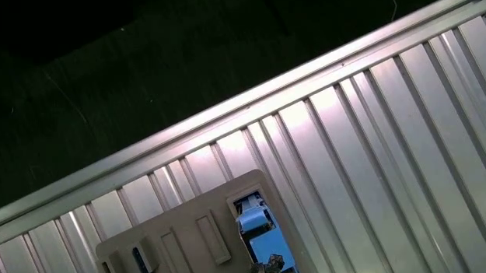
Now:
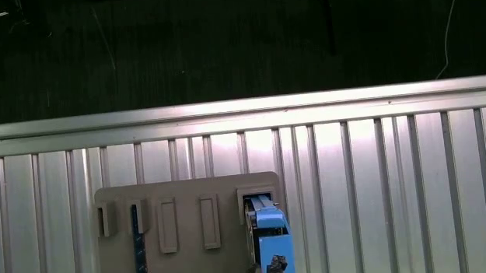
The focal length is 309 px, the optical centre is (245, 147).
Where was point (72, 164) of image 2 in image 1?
[65, 230]
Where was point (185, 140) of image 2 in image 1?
[163, 169]
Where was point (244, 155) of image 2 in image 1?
[224, 163]
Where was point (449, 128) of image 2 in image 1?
[406, 69]
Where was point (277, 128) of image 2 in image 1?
[245, 127]
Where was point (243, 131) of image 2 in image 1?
[215, 141]
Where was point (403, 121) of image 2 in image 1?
[361, 78]
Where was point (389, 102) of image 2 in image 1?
[343, 64]
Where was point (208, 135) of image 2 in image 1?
[183, 157]
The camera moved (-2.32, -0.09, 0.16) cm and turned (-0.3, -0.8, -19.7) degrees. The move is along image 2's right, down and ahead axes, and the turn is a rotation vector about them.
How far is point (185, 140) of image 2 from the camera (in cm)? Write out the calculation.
Same point in image 1: (163, 169)
Lens distortion: small
With the camera's turn undone = (163, 169) rotated by (0.3, 0.8, 19.7) degrees = (165, 139)
Shift in x = 165 - 185 = -20 px
Pixels from centre = 165 - 245 = -80 px
Depth = (focal length · move right - pixels from centre · move ahead) / shift = (309 · (-2.32) - (-80) · 0.16) / (-20) = (-716.88 - (-12.8)) / (-20) = -704.08 / (-20) = 35.2 cm
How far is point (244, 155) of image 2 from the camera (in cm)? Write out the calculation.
Same point in image 1: (224, 163)
Lens distortion: small
With the camera's turn undone = (224, 163) rotated by (0.3, 0.8, 19.7) degrees = (224, 154)
Shift in x = 224 - 244 = -20 px
Pixels from centre = 224 - 245 = -21 px
Depth = (focal length · move right - pixels from centre · move ahead) / shift = (309 · (-2.32) - (-21) · 0.16) / (-20) = (-716.88 - (-3.36)) / (-20) = -713.52 / (-20) = 35.7 cm
